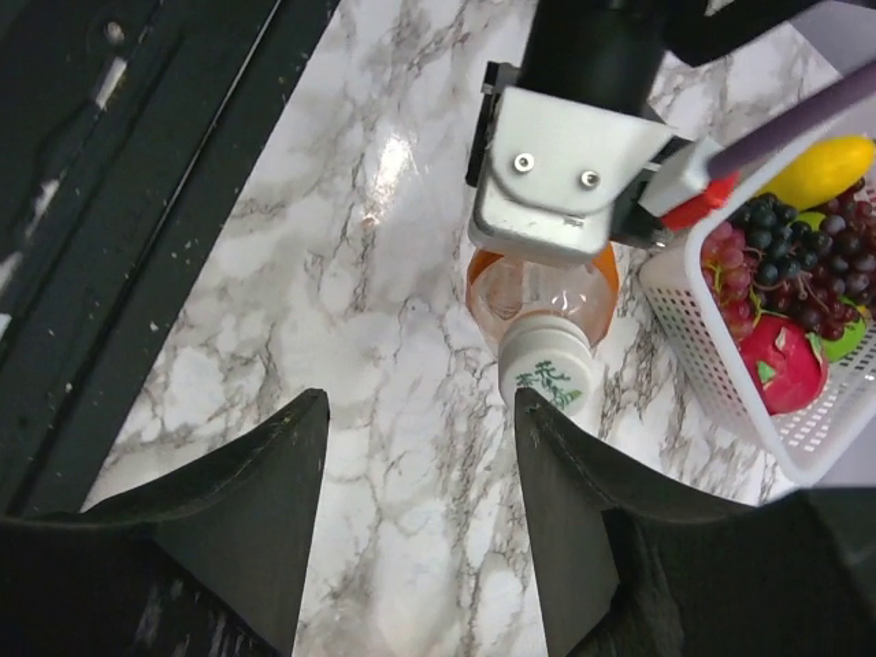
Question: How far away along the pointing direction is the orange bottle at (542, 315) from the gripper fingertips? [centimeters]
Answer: 5 cm

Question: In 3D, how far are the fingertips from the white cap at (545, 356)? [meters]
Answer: 0.06 m

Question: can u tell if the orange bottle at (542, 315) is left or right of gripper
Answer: right

